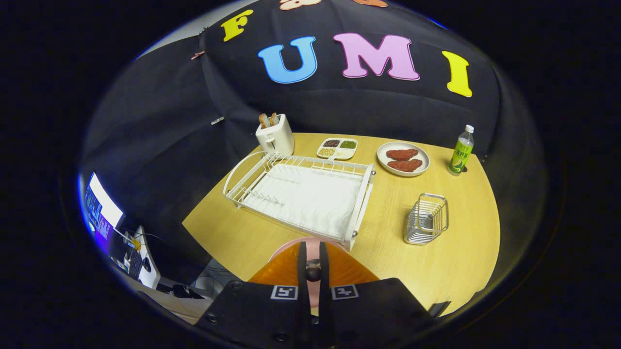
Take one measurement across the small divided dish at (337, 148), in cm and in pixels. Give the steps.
Real size ≈ 16.0 cm
Edge pixels: (318, 147), (356, 149)
Apparent size = √((356 − 318)² + (149 − 147)²) = 38 px
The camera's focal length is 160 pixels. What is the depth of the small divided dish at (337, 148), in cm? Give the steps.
Distance = focal length × real size ÷ apparent size = 160 × 16.0 ÷ 38 = 67.4 cm
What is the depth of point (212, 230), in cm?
44.2
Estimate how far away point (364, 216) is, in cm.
39.9
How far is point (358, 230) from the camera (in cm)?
35.0
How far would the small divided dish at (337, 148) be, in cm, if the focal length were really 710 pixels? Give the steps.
Distance = focal length × real size ÷ apparent size = 710 × 16.0 ÷ 38 = 298.9 cm
